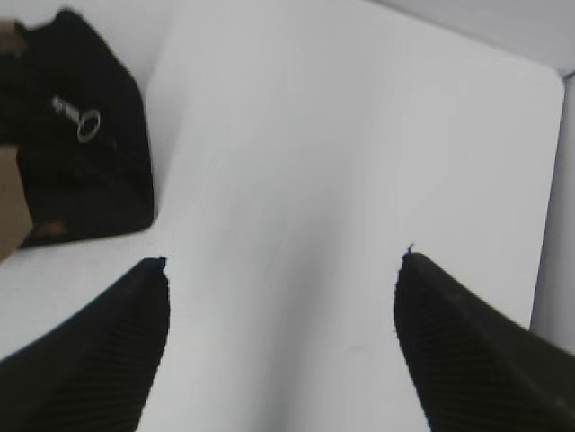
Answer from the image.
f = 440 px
Guess how far the spot at (519,24) is from the lens. Reply in plain English.
I'd say 19.7 inches.
Between the spot at (520,247) and the bag at (91,180), what's closest to the camera? Reply in plain English.
The bag at (91,180) is closer to the camera.
Is the spot at (409,39) more than 12 inches from where the picture was taken? Write 1 for yes and 0 for no.
1
what depth is the spot at (167,125) at
Reply in plain English.
The spot at (167,125) sits about 18.0 inches away.
The spot at (222,151) is how far from the camera? Reply in plain English.
The camera is 18.1 inches from the spot at (222,151).
Give me the depth of the spot at (226,130). Reply in plain English.
18.3 inches, roughly.
